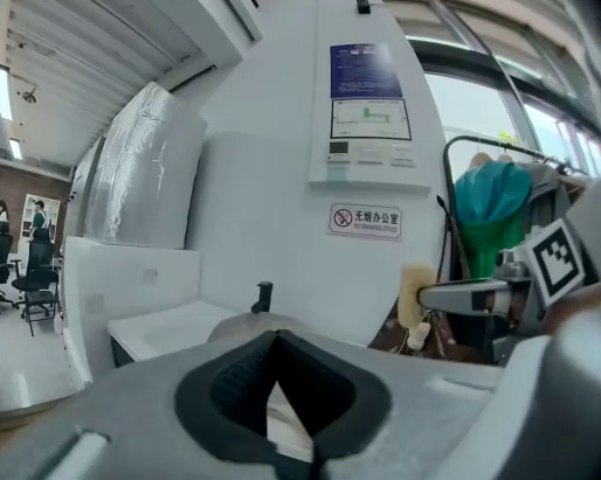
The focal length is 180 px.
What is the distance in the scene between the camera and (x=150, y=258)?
1.632 ft

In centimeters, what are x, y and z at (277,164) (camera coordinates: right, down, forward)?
(-9.2, -32.5, 71.6)

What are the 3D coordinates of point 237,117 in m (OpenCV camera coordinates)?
(-0.321, -0.674, 0.812)

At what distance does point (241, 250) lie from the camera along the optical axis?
0.71 m

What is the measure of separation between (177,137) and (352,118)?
0.74m

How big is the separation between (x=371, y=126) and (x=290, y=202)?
16.81 inches

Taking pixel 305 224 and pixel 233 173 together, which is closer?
pixel 305 224

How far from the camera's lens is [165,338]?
369 millimetres

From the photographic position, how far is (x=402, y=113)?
22.38 inches

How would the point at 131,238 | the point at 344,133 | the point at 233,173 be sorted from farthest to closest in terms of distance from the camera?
the point at 233,173 > the point at 344,133 > the point at 131,238

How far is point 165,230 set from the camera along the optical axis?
60.4cm

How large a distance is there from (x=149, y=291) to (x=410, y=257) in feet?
3.02

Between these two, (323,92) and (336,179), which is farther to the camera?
(323,92)

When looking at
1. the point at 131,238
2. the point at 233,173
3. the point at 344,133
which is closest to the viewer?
the point at 131,238

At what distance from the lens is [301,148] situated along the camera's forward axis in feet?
2.29

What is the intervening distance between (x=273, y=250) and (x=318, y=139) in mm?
469

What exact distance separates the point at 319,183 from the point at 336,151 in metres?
0.14

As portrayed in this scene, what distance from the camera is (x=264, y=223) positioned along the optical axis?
69.7 cm

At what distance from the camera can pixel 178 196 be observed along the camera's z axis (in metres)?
0.66

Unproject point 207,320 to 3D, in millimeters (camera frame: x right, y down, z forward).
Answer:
(-332, 295, 549)

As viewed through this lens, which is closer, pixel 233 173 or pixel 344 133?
pixel 344 133

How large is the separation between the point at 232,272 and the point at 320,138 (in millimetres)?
655

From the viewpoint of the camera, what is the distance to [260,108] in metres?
0.78
